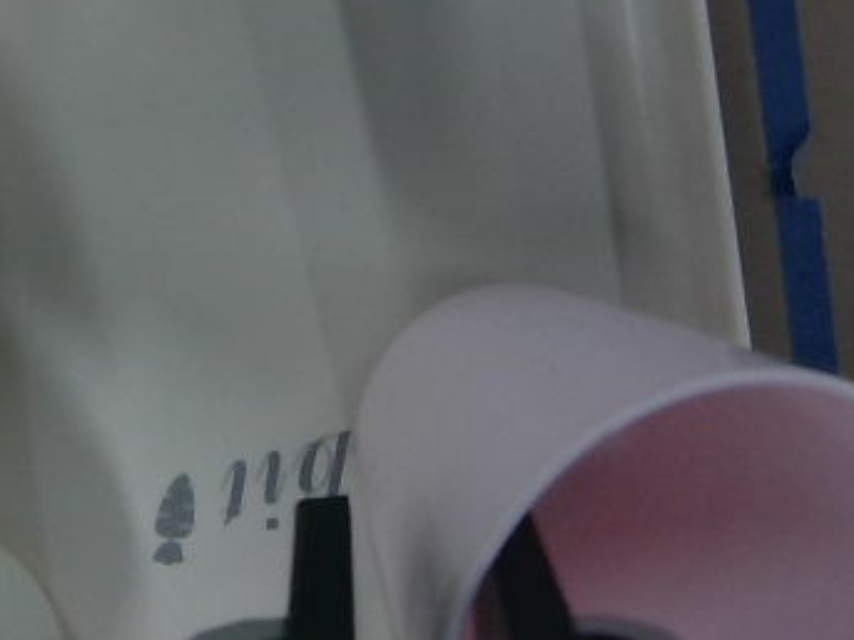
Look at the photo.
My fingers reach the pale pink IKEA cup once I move 5.4 centimeters right, 0.0 centimeters up and 2.3 centimeters forward.
